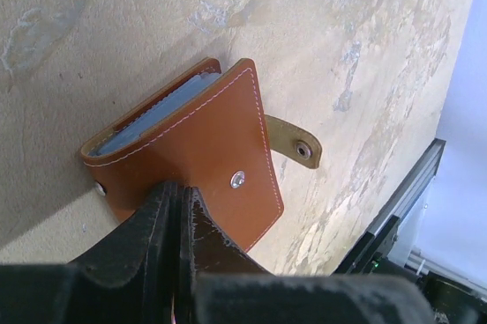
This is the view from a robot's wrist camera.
[request] Looking at the image, how far left or right of the fingertips is the card holder near x=204, y=150? Roughly is fine.
[reply] 1 centimeter to the right
[request] Estimate how far from the lens the card holder near x=204, y=150 is. Roughly is fine.
[reply] About 15 centimeters
